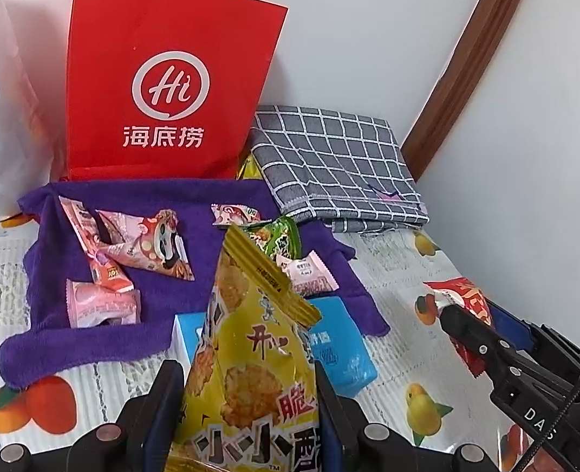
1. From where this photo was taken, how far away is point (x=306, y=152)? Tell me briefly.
Point (x=306, y=152) sits 0.515 m from the camera.
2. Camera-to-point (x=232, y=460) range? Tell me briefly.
By my estimate, point (x=232, y=460) is 0.073 m from the camera.
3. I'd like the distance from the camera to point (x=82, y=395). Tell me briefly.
The photo places point (x=82, y=395) at a depth of 0.200 m.
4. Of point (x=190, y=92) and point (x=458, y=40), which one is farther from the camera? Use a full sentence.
Seen from the camera, of point (x=458, y=40) and point (x=190, y=92) the further one is point (x=458, y=40).
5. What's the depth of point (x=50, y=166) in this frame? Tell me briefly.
Point (x=50, y=166) has a depth from the camera of 0.323 m.
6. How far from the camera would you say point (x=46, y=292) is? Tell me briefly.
Looking through the camera, point (x=46, y=292) is about 0.224 m away.
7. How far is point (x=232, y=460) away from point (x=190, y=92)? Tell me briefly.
The estimated distance from point (x=190, y=92) to point (x=232, y=460) is 0.354 m.
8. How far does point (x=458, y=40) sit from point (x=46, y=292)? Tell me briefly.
Between point (x=46, y=292) and point (x=458, y=40), the distance is 0.829 m.
